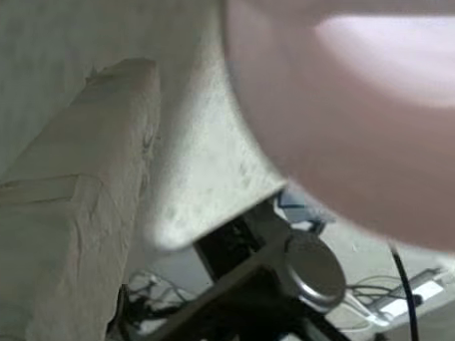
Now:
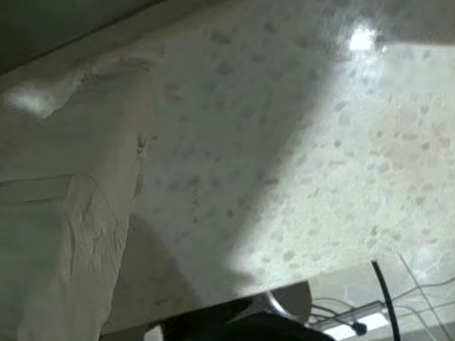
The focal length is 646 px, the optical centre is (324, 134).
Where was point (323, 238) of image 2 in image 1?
[196, 188]
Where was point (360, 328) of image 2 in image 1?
[414, 299]
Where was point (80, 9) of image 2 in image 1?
hidden
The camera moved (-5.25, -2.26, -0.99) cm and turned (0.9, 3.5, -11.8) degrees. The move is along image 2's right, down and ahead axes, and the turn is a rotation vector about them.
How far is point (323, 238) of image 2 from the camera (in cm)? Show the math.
Same point in image 1: (196, 188)
Lens distortion: small
Corrected for the turn = (196, 188) rotated by (-0.9, -3.5, 11.8) degrees = (145, 167)
Disparity in x = 145 - 323 = -178 px
Pixels from centre = 145 - 324 = -179 px
Depth = (focal length * move right - pixels from centre * move ahead) / disparity = (646 * (-5.25) - (-179) * (-0.99)) / (-178) = (-3391.5 - 177.21) / (-178) = -3568.71 / (-178) = 20.0 cm
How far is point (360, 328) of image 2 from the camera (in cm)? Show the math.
Same point in image 1: (414, 299)
Lens distortion: small
Corrected for the turn = (414, 299) rotated by (-0.9, -3.5, 11.8) degrees = (338, 320)
Disparity in x = 338 - 360 = -22 px
Pixels from centre = 338 - 324 = 14 px
Depth = (focal length * move right - pixels from centre * move ahead) / disparity = (646 * (-5.25) - 14 * (-0.99)) / (-22) = (-3391.5 - (-13.86)) / (-22) = -3377.64 / (-22) = 153.5 cm
